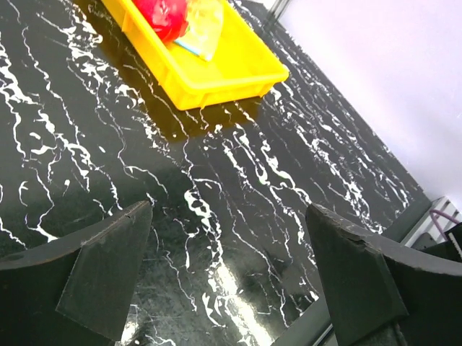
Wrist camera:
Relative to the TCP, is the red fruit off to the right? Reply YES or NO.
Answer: NO
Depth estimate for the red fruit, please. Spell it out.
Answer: forty-three centimetres
